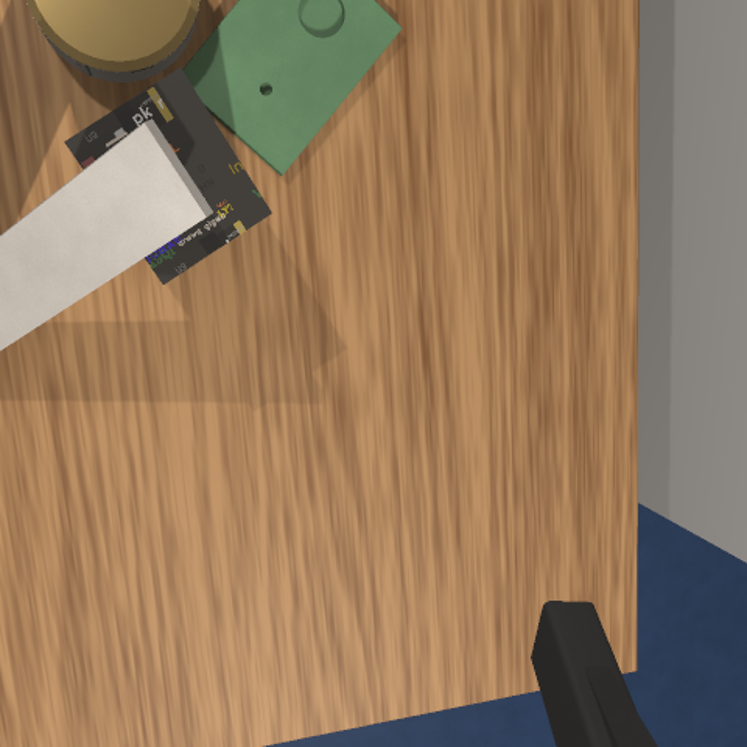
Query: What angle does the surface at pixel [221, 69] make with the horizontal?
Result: 0 deg
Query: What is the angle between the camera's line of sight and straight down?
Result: 19 deg
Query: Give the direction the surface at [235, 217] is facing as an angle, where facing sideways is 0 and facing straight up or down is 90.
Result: 90 deg
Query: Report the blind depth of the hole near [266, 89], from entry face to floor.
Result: 0.5 centimetres
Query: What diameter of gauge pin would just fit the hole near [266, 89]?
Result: 0.7 centimetres
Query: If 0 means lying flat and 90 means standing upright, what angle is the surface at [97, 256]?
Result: 36 deg
